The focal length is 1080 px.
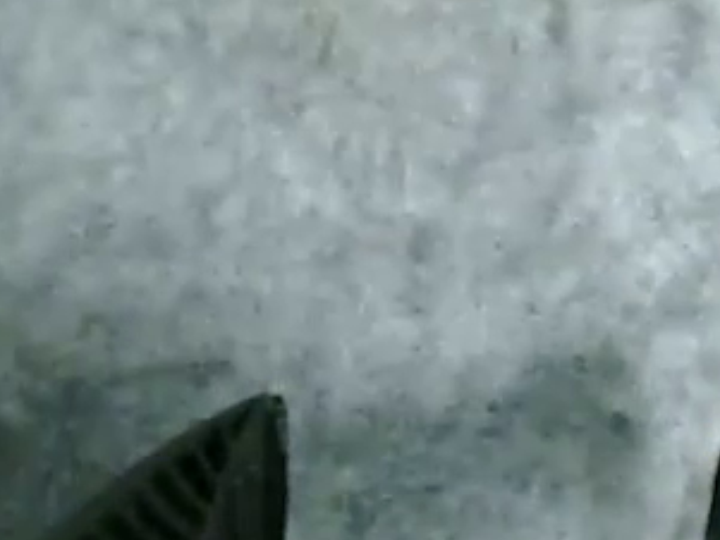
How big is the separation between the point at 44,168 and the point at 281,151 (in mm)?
30

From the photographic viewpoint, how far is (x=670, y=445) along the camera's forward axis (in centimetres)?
13.2

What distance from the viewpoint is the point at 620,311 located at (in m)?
0.134

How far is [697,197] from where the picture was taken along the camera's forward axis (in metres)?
0.135

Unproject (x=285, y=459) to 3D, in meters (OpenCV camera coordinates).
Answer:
(-0.008, 0.021, 0.123)

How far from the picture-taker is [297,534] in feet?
0.433

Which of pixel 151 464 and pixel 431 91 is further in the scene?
pixel 431 91

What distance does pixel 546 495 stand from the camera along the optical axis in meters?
0.132

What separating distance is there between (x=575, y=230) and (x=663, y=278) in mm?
12

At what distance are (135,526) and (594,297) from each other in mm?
63

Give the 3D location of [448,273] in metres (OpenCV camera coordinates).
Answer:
(0.011, 0.000, 0.134)

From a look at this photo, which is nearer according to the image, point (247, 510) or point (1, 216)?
point (247, 510)

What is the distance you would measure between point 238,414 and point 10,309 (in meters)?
0.035

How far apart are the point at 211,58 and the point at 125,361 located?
40 millimetres

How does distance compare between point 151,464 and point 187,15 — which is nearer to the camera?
point 151,464

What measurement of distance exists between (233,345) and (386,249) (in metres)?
0.022

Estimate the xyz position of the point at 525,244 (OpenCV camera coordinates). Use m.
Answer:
(0.021, -0.003, 0.135)

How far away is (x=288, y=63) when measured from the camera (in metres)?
0.137

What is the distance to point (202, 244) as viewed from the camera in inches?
5.28

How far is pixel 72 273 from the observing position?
13.4cm

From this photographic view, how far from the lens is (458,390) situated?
0.133 m
